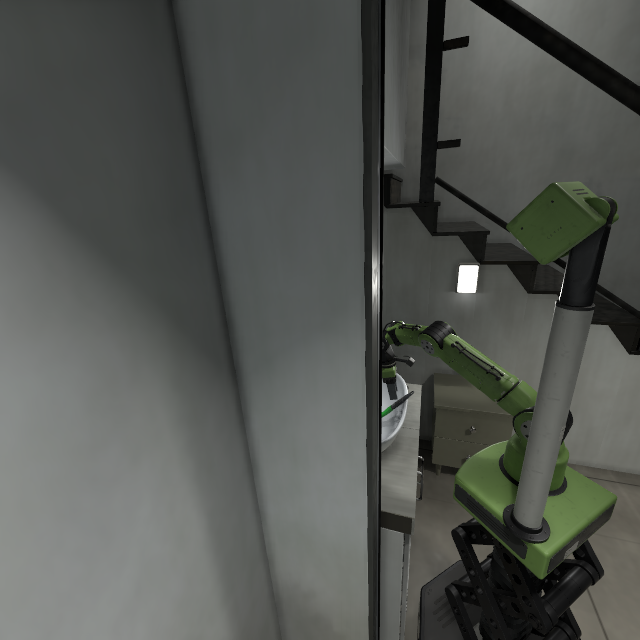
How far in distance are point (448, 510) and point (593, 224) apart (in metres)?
1.866

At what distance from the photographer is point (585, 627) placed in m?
1.297

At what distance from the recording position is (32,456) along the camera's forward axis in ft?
1.301

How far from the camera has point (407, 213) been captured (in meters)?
1.851

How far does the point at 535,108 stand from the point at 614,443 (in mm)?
2162

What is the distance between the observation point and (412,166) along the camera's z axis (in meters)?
2.390

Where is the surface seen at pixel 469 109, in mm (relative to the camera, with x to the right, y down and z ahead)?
(1018, -1433, 2167)

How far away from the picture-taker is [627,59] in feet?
6.104

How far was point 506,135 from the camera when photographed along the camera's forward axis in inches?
84.82

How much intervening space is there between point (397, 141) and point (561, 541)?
1.375 meters

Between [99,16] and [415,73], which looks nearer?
[99,16]

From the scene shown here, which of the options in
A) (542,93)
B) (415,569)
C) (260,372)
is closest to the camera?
(260,372)

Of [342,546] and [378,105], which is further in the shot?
[342,546]

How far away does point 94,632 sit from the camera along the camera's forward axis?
488 mm

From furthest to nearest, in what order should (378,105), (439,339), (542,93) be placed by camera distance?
(542,93)
(439,339)
(378,105)

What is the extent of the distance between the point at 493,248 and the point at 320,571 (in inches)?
82.81

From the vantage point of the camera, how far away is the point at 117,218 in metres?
0.487

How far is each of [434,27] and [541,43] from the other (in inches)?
19.08

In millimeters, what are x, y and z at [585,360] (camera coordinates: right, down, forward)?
(1526, 233, 1830)

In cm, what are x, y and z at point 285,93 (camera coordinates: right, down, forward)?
(-6.0, -39.6, 55.6)

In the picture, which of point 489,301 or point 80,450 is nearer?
point 80,450

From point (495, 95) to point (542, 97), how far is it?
27.8 cm

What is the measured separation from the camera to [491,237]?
94.17 inches
